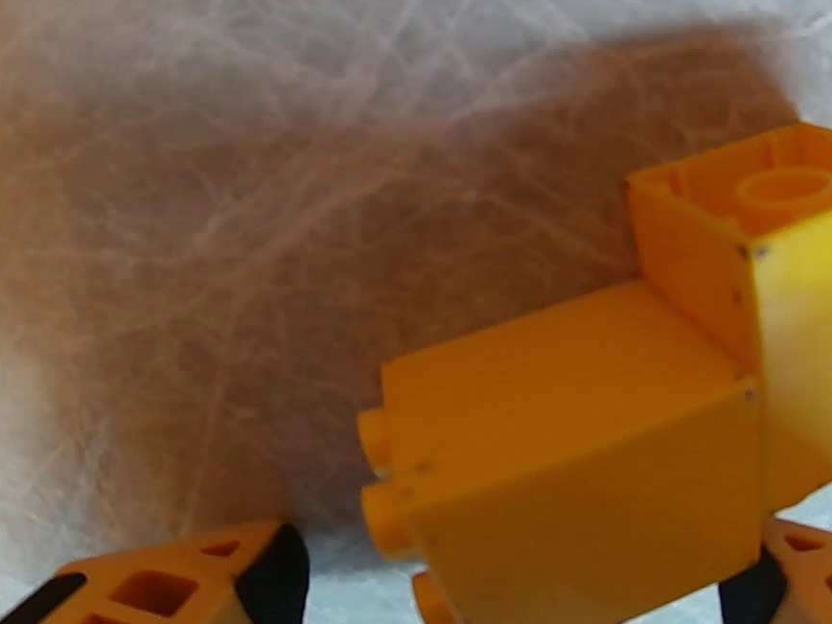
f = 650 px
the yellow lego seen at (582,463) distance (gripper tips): 43 millimeters
